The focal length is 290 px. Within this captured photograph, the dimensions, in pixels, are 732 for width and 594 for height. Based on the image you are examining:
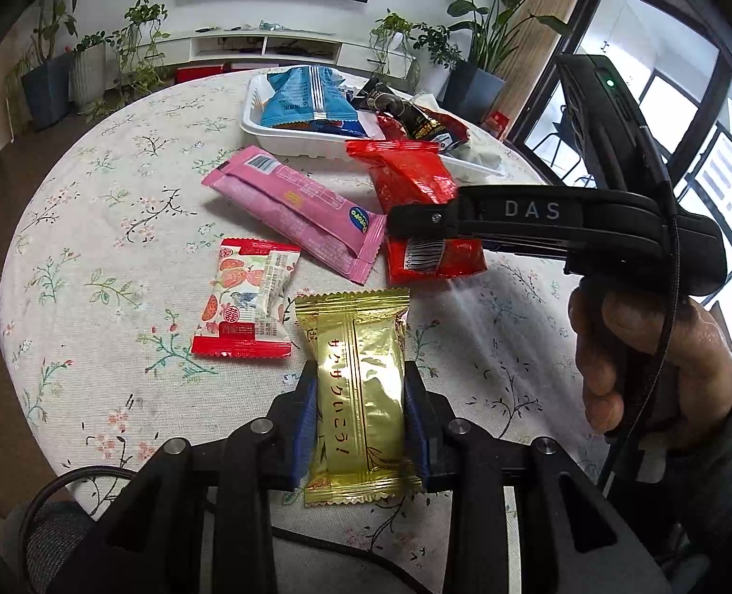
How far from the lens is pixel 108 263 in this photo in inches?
4.82

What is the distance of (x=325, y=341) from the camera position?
0.11 metres

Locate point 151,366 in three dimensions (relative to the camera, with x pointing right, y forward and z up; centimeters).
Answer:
(-9.7, 10.5, -3.2)

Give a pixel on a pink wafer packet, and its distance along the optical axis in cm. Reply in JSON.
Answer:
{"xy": [297, 210], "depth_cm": 15.6}

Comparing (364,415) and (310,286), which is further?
(310,286)

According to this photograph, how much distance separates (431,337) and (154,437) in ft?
0.48

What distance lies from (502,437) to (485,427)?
0.01m

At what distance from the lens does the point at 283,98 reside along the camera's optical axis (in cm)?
20.1

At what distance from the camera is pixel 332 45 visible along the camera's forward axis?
1.56 m

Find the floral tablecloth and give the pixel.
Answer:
[107, 258]

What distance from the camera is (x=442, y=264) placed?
0.539 ft

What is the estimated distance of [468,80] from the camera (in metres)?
1.85

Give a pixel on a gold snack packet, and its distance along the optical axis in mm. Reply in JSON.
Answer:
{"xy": [359, 396], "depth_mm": 101}

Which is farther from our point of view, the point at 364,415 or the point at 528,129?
the point at 528,129

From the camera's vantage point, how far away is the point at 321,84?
0.677 feet

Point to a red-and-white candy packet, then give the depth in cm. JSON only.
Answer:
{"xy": [248, 305], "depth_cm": 12.3}

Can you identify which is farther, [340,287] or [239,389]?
[340,287]

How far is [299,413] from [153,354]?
0.272 feet

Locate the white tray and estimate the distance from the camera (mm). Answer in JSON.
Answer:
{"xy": [283, 139], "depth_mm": 197}

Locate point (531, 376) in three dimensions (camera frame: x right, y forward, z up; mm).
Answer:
(105, 160, -50)

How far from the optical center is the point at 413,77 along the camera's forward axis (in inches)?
73.70

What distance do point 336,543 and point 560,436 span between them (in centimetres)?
13.9

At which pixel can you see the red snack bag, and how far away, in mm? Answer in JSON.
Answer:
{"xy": [416, 191], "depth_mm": 162}
